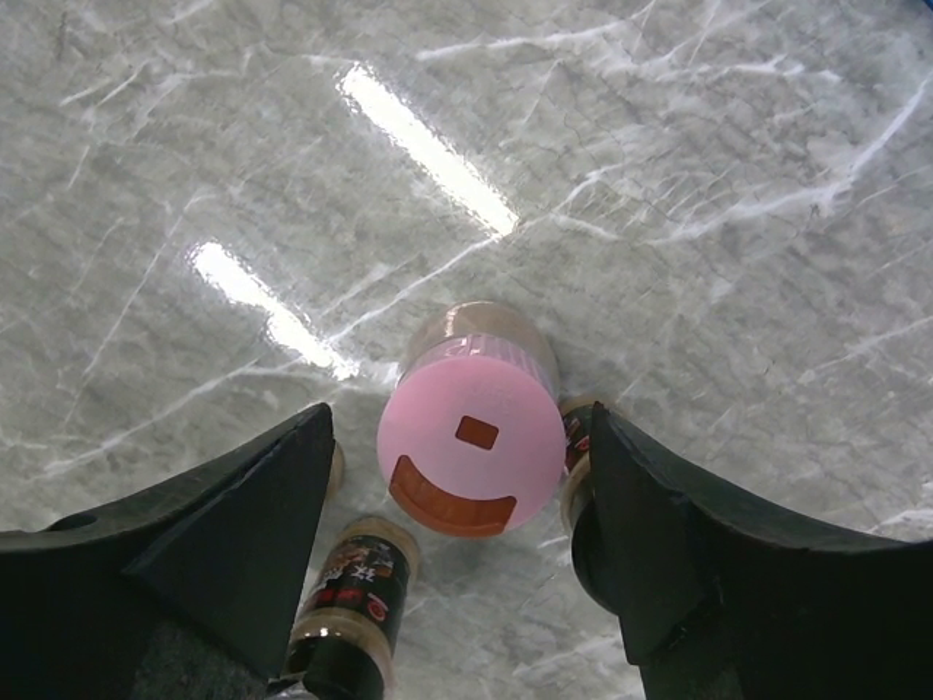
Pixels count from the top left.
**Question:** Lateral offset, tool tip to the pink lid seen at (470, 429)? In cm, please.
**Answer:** 0.4 centimetres to the right

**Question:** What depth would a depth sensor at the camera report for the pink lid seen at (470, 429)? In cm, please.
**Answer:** 13.8 centimetres

